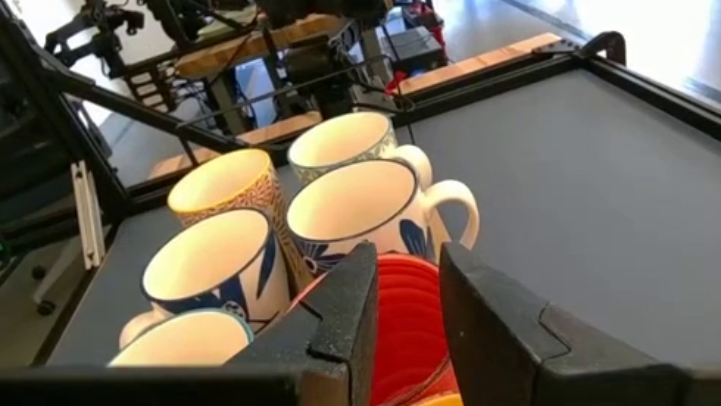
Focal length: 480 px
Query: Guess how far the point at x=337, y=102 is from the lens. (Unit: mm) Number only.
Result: 684
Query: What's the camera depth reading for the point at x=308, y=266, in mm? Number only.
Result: 296
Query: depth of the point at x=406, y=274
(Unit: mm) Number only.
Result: 241
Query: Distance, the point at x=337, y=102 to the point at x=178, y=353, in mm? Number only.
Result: 495
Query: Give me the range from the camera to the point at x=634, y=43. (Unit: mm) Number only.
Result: 2659
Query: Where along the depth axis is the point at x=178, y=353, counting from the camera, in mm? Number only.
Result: 245
